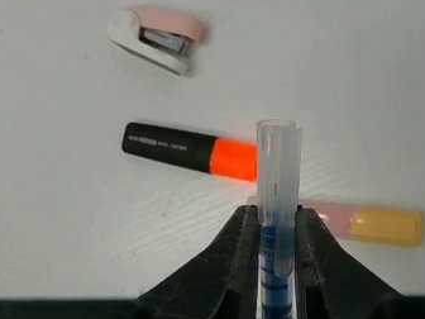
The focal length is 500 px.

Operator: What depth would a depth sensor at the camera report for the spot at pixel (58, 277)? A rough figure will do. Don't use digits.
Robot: Forty centimetres
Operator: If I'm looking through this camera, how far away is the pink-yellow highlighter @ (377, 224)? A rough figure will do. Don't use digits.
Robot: Thirty-one centimetres
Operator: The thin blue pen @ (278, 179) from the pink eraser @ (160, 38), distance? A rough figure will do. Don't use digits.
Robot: Twenty-six centimetres
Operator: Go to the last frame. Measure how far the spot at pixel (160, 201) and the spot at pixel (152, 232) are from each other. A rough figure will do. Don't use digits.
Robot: Two centimetres
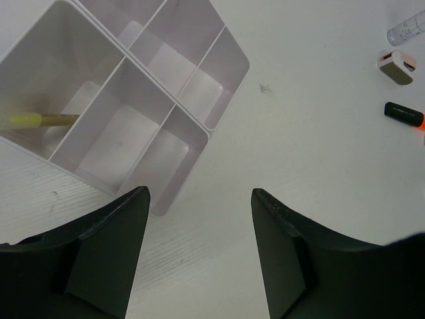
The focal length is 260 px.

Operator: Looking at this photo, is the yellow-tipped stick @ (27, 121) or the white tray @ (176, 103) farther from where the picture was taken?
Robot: The white tray
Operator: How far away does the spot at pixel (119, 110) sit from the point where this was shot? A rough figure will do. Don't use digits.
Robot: Twenty-nine centimetres
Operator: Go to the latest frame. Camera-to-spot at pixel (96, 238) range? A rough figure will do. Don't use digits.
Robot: Eight centimetres
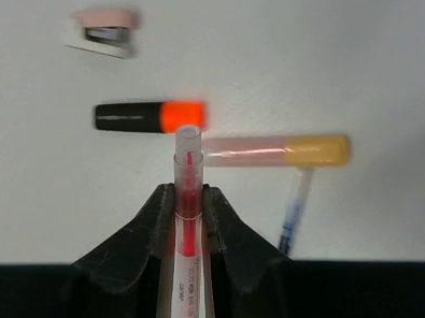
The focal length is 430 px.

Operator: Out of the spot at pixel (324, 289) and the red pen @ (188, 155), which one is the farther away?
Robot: The red pen @ (188, 155)
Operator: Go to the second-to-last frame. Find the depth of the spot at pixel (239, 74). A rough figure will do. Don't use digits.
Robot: Twenty-nine centimetres
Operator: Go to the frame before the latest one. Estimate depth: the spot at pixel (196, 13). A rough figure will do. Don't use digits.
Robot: Twenty-five centimetres
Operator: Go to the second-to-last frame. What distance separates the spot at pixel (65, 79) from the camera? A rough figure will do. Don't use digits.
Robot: Twenty-four centimetres
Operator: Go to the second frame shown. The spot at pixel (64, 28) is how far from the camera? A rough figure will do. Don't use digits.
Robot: Eighteen centimetres
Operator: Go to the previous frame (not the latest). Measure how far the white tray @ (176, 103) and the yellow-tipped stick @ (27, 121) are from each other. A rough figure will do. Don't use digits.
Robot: Eleven centimetres
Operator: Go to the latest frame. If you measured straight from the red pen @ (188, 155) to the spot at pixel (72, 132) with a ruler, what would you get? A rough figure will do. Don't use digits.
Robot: Thirty centimetres
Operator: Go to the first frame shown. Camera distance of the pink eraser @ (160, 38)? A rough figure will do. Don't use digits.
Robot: Thirty-seven centimetres
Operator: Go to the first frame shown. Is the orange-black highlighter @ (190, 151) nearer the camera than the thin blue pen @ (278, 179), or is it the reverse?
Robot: The thin blue pen
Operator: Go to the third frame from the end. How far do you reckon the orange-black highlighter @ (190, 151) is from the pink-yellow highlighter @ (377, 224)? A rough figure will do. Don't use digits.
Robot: Fourteen centimetres
